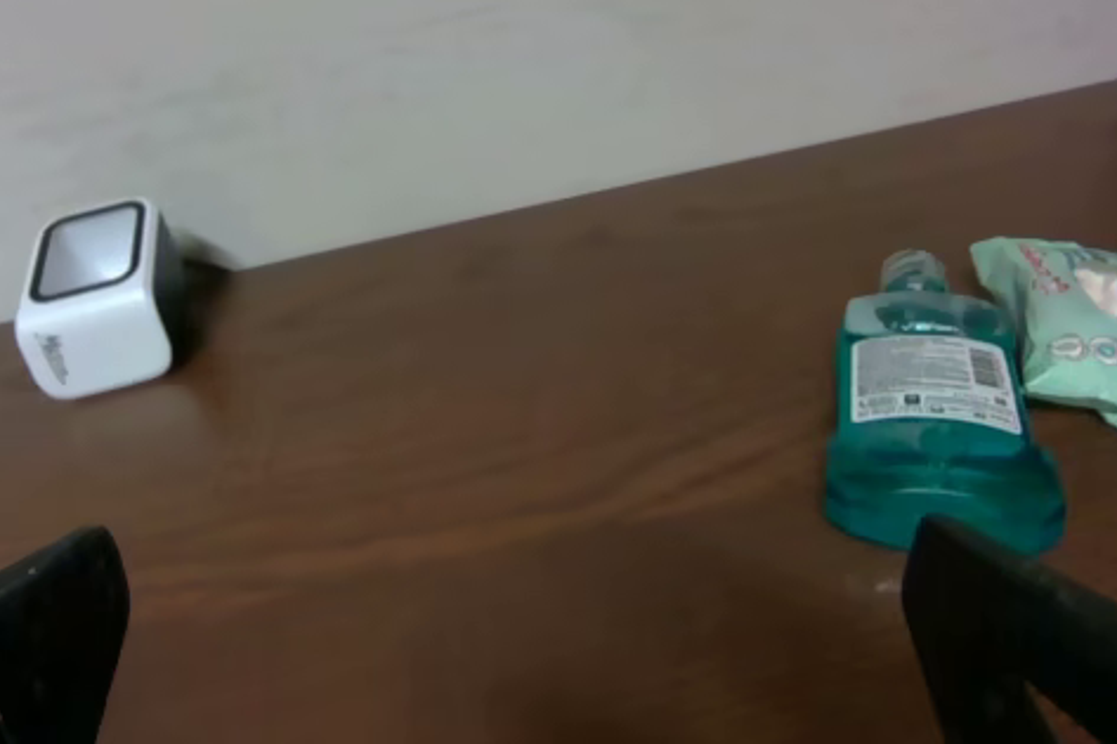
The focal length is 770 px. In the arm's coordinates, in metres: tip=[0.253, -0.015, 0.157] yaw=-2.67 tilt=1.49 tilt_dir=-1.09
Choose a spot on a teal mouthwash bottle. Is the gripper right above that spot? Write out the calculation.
Teal mouthwash bottle: at (945, 419)
Where the gripper would land: below the image
Error right in the image ≈ 0.143 m
Error up in the image ≈ 0.167 m
Image right, in the arm's axes = (cos(yaw), sin(yaw)) = (cos(-2.67), sin(-2.67)) = (-0.891, -0.454)
Image up, in the arm's axes = (-sin(yaw), cos(yaw)) = (0.454, -0.891)
Move = error right × image right + error up × image up = 0.143 × (-0.891, -0.454) + 0.167 × (0.454, -0.891) = (-0.052, -0.214) m
New position = tip + move = (0.253, -0.015) + (-0.052, -0.214) = (0.201, -0.229) m
Length of the move = √((-0.052)² + (-0.214)²) = 0.220 m
Lined up (within 0.02 m)? 0.220 ≥ 0.02, so no
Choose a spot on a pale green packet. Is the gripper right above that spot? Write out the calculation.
Pale green packet: at (1066, 320)
Where the gripper would land: below the image
Error right in the image ≈ 0.222 m
Error up in the image ≈ 0.225 m
Image right, in the arm's axes = (cos(yaw), sin(yaw)) = (cos(-2.67), sin(-2.67)) = (-0.891, -0.454)
Image up, in the arm's axes = (-sin(yaw), cos(yaw)) = (0.454, -0.891)
Move = error right × image right + error up × image up = 0.222 × (-0.891, -0.454) + 0.225 × (0.454, -0.891) = (-0.096, -0.301) m
New position = tip + move = (0.253, -0.015) + (-0.096, -0.301) = (0.157, -0.316) m
Length of the move = √((-0.096)² + (-0.301)²) = 0.316 m
Lined up (within 0.02 m)? 0.316 ≥ 0.02, so no
